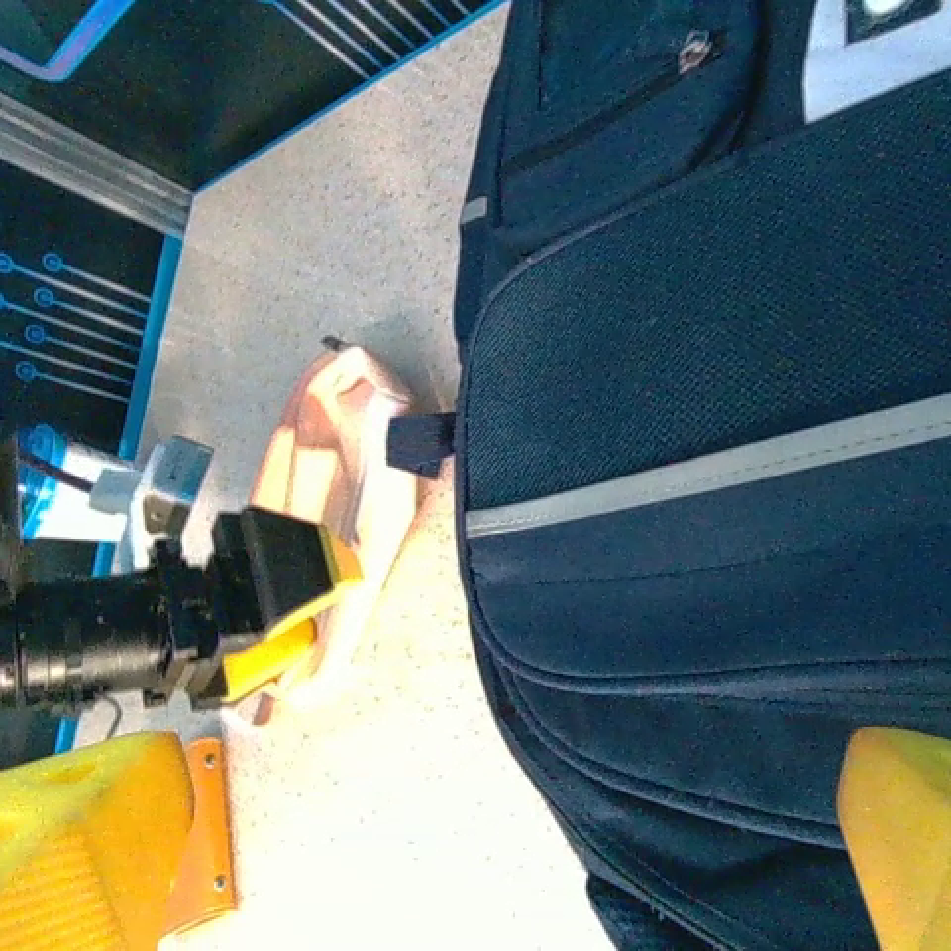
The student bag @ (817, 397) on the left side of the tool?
no
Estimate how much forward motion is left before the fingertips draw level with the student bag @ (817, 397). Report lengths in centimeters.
10.5 centimeters
